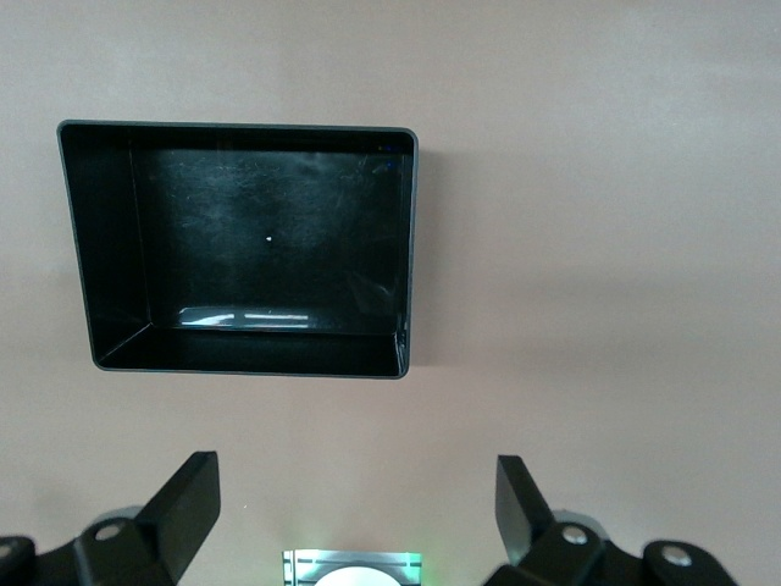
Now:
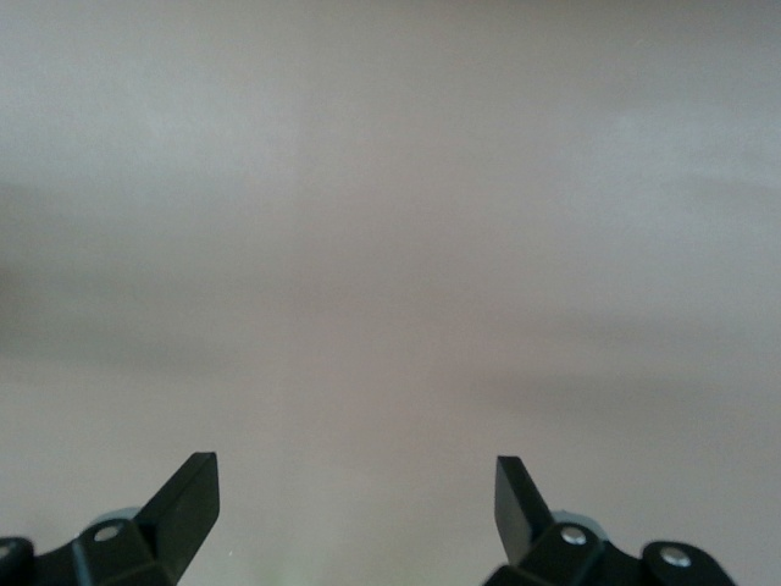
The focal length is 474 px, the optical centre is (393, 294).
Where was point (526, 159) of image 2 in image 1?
[528, 67]
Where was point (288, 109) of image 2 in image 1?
[263, 27]
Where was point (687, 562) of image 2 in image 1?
on the gripper
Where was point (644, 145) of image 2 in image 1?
[657, 42]
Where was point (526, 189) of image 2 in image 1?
[529, 101]
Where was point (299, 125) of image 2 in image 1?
[277, 44]
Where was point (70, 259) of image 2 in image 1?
[42, 213]
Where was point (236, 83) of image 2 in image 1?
[202, 0]
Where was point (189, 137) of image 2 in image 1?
[157, 66]
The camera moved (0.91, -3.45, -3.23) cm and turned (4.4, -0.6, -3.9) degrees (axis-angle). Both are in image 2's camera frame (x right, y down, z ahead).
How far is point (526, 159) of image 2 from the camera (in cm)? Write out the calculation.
In image 1: (528, 67)
Lens distortion: small
Without the rotation = (528, 67) rotated by (-4.4, 0.6, 3.9) degrees = (542, 119)
Shift in y = 119 - 159 = -40 px
Pixels from centre = 119 - 294 = -175 px
Depth = (focal length · move down - pixels from centre · move ahead) / shift = (474 · (-3.45) - (-175) · (-3.23)) / (-40) = (-1635.3 - 565.25) / (-40) = -2200.55 / (-40) = 55.0 cm
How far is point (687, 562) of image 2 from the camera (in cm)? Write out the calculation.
In image 1: it moves with the camera, so can't triangulate
Depth ≈ 9.3 cm
